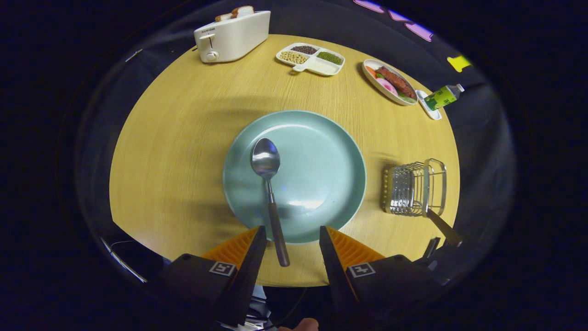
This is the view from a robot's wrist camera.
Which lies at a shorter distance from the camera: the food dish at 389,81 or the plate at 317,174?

Of the food dish at 389,81 and the plate at 317,174, the one in front from the camera's view is the plate.

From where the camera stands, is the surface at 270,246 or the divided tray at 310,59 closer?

Comparing how far the surface at 270,246 and the divided tray at 310,59 are from the camera, the nearer is the surface at 270,246.

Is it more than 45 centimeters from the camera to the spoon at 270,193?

No.

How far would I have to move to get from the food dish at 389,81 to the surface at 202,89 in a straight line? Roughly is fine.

The food dish at 389,81 and the surface at 202,89 sit about 47 centimeters from each other.

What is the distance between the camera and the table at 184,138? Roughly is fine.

Looking through the camera, the table at 184,138 is about 20 centimeters away.

